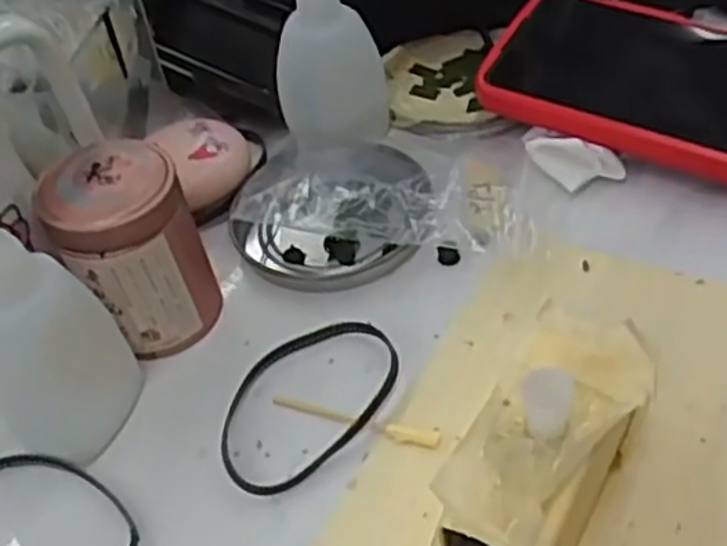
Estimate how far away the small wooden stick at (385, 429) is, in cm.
29.9
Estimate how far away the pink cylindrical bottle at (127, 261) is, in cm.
31.7
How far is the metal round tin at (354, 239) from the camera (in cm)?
36.1
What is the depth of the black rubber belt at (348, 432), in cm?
30.6
